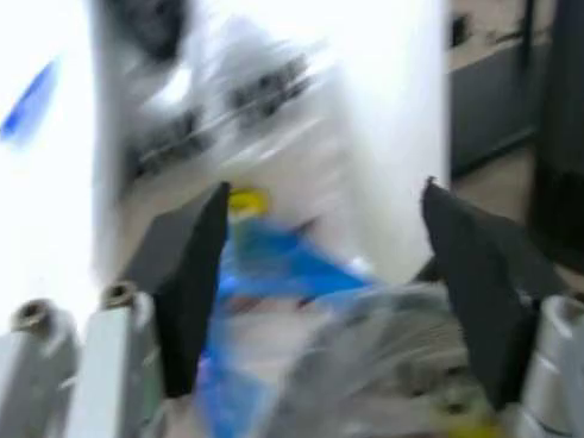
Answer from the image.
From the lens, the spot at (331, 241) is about 49.6 centimetres away.
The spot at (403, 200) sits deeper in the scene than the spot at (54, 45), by 32.6 centimetres.
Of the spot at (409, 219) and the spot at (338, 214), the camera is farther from the spot at (409, 219).
